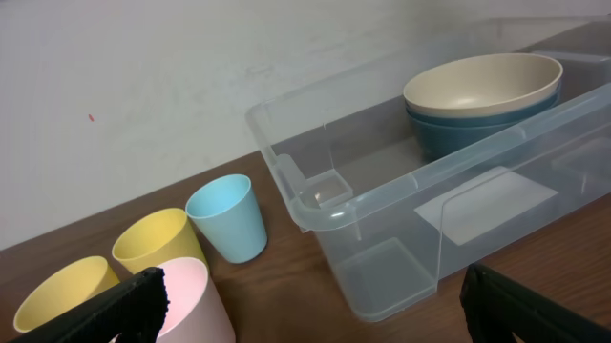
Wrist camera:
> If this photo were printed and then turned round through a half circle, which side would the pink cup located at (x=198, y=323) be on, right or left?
Right.
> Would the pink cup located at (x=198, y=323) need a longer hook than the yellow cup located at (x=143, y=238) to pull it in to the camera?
No.
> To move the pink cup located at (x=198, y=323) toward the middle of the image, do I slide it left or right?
Right.
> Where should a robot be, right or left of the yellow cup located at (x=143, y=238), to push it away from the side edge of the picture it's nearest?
Left.
